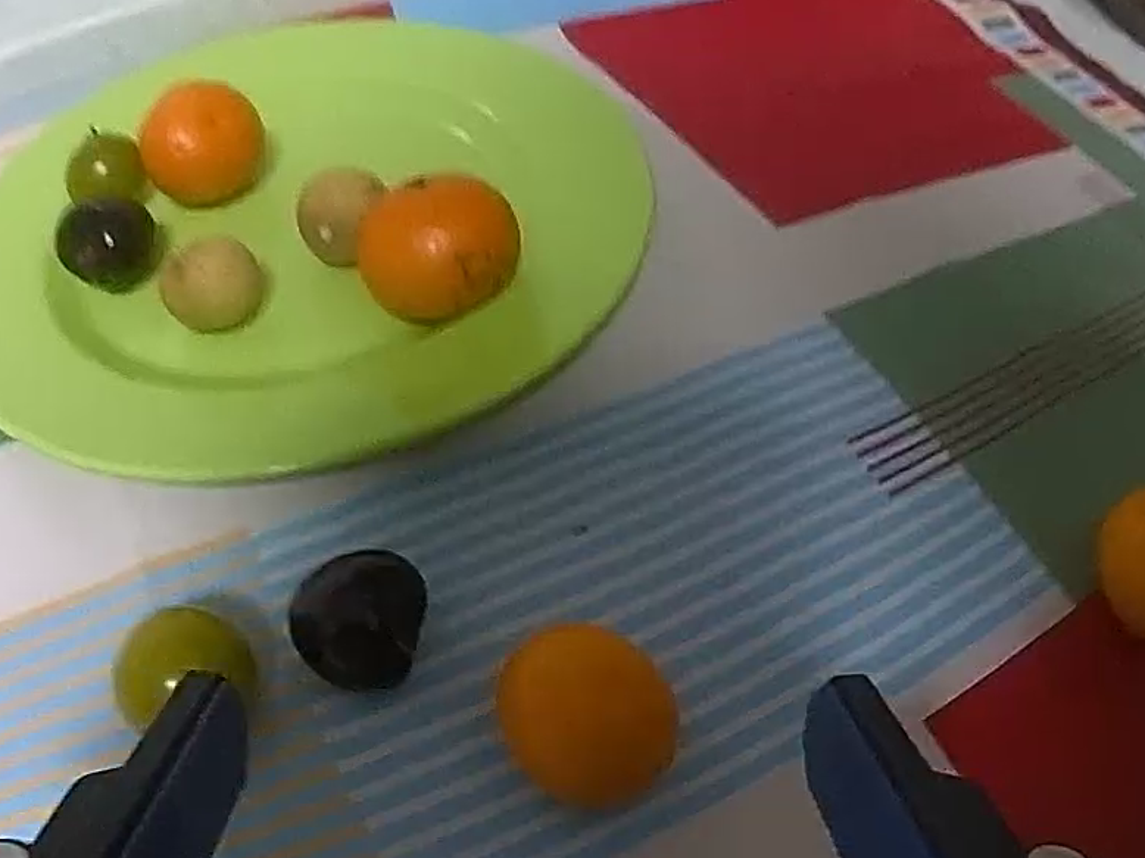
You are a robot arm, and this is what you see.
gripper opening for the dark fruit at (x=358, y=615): 1.0 inches.
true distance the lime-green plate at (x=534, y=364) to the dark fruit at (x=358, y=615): 2.9 inches.
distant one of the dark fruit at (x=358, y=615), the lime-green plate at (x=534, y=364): The lime-green plate.
